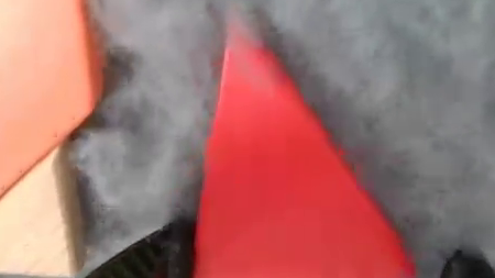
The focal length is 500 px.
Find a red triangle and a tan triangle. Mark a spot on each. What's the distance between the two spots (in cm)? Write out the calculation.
Red triangle: at (297, 245), depth ≈ 10.7 cm
Tan triangle: at (29, 234), depth ≈ 10.8 cm
Offset across the image ≈ 5.8 cm
Depth offset = 10.8 − 10.7 = 0.1 cm
Total distance = √(offset across the image² + depth offset²) = √(5.8² + 0.1²) = 5.8 cm
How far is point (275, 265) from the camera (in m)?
0.111
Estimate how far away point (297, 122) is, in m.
0.094
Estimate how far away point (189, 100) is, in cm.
9.8
